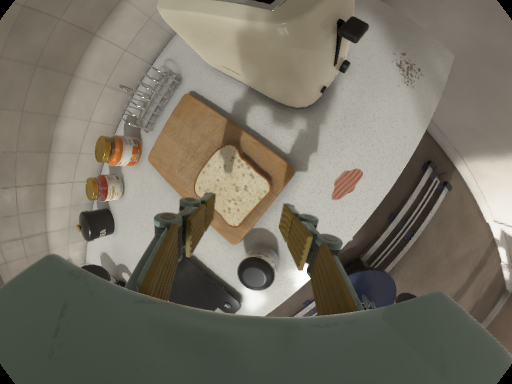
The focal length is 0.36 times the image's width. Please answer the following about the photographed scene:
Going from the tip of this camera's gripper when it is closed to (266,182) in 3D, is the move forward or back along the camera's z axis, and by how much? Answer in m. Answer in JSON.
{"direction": "forward", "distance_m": 0.078}

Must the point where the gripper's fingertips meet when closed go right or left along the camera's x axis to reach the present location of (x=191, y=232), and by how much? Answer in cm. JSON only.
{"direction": "left", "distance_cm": 3.8}

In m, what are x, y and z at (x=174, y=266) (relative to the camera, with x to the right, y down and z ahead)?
(-0.052, 0.048, 0.105)

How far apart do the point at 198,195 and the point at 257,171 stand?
0.112 meters

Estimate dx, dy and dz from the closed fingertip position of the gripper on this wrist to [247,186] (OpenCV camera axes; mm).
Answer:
(-4, -36, 87)

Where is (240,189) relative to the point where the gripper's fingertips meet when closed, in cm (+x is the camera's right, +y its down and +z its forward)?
(-1.5, -3.2, 9.0)

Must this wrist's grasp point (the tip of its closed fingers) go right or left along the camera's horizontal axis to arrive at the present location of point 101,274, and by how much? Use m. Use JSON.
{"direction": "left", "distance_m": 0.029}

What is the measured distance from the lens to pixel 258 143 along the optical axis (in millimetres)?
288

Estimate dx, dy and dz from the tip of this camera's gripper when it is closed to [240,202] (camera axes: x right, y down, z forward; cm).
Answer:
(-1.6, -1.1, 9.2)

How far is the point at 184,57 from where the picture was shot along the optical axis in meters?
0.339

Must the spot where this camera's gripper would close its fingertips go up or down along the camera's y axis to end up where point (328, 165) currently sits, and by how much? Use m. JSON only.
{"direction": "up", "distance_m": 0.071}

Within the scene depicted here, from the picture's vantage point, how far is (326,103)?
273 mm

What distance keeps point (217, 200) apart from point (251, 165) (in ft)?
0.265

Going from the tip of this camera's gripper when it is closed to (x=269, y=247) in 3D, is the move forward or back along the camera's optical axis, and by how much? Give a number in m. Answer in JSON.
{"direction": "forward", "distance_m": 0.122}

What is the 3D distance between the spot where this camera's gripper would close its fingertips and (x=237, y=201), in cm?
9.6

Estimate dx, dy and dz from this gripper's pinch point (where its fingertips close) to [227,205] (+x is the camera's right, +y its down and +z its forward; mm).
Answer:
(-37, -6, 99)

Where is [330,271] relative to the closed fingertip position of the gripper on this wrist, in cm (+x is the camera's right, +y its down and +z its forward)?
(5.0, 1.6, -10.8)

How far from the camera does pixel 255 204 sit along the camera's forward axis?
28.4cm

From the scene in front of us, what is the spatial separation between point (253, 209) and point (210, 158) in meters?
0.110

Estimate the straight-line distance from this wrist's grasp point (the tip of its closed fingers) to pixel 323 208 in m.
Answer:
0.151
